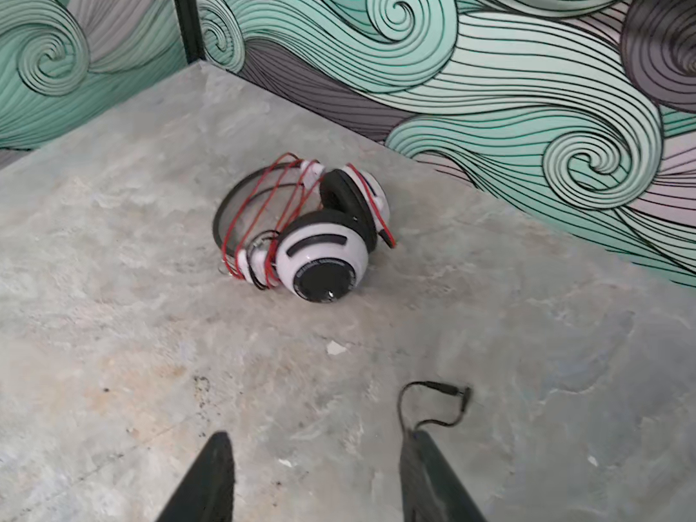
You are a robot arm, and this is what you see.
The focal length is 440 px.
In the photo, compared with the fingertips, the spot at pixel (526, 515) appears lower.
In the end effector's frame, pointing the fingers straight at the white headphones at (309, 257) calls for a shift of 0.002 metres left and 0.153 metres down.
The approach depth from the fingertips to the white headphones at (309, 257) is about 0.305 metres.
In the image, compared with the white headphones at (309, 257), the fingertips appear lower.
